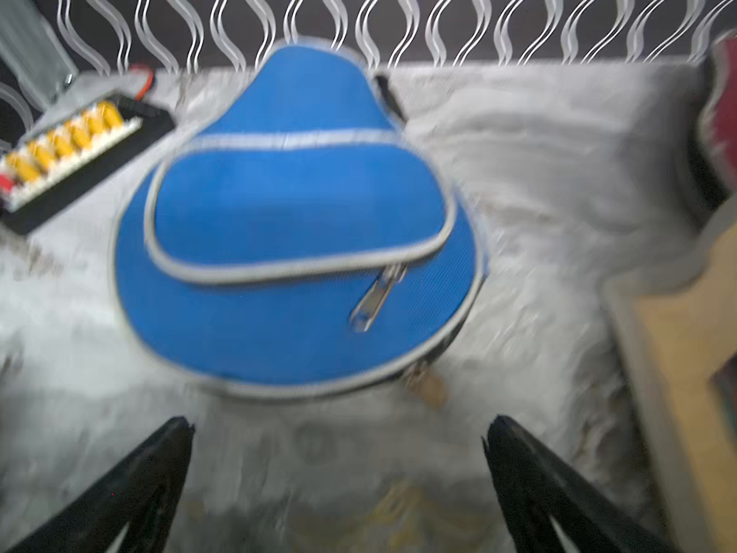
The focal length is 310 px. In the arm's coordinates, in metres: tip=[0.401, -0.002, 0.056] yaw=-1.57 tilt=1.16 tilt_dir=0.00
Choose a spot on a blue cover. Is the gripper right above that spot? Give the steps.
Blue cover: pixel (290, 230)
Where the gripper would land: (343, 465)
Offset right in the picture ~ -0.024 m
Offset up in the picture ~ 0.078 m
Picture right, in the arm's axes = (cos(yaw), sin(yaw)) = (cos(-1.57), sin(-1.57)) = (0.001, -1.000)
Picture up, in the arm's axes = (-sin(yaw), cos(yaw)) = (1.000, 0.001)
Move = offset right * picture right + offset up * picture up = -0.024 * (0.001, -1.000) + 0.078 * (1.000, 0.001) = (0.078, 0.024) m
Goal = tip + move = (0.401, -0.002) + (0.078, 0.024) = (0.479, 0.022) m
Length of the move = sqrt(0.078**2 + 0.024**2) = 0.082 m
Lined up (within 0.02 m)? 0.082 >= 0.02, so no
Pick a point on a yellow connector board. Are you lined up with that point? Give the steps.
Yellow connector board: pixel (64, 138)
Where the gripper would land: (343, 465)
Offset right in the picture ~ -0.207 m
Offset up in the picture ~ 0.191 m
Picture right, in the arm's axes = (cos(yaw), sin(yaw)) = (cos(-1.57), sin(-1.57)) = (0.001, -1.000)
Picture up, in the arm's axes = (-sin(yaw), cos(yaw)) = (1.000, 0.001)
Move = offset right * picture right + offset up * picture up = -0.207 * (0.001, -1.000) + 0.191 * (1.000, 0.001) = (0.191, 0.207) m
Goal = tip + move = (0.401, -0.002) + (0.191, 0.207) = (0.592, 0.205) m
Length of the move = sqrt(0.191**2 + 0.207**2) = 0.282 m
Lined up (within 0.02 m)? 0.282 >= 0.02, so no
